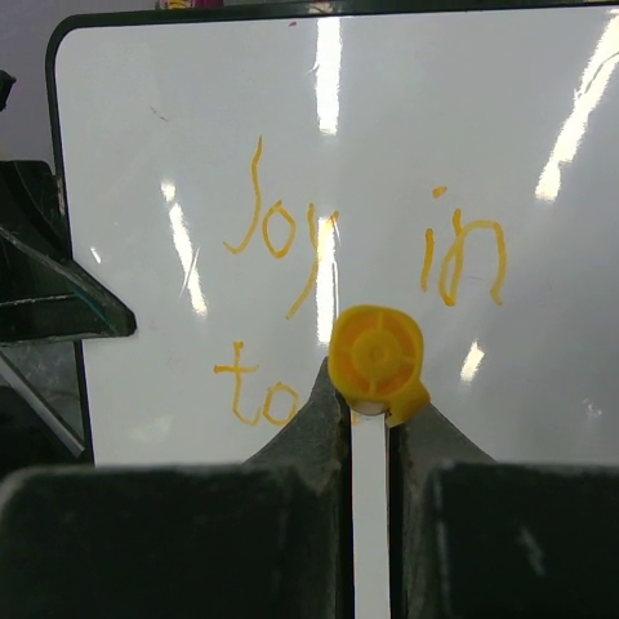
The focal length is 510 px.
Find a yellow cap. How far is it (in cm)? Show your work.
Pixel: (377, 348)
Edges: (329, 371), (422, 360)
Apparent size = √((422 − 329)² + (371 − 360)²) = 94 px
True size ≈ 1.4 cm
Distance = focal length × true size / apparent size = 510 × 1.4 / 94 = 7.6 cm
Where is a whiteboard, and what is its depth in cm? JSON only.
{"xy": [618, 141], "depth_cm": 16.2}
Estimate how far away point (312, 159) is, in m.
0.21
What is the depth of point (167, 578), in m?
0.03
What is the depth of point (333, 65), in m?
0.19
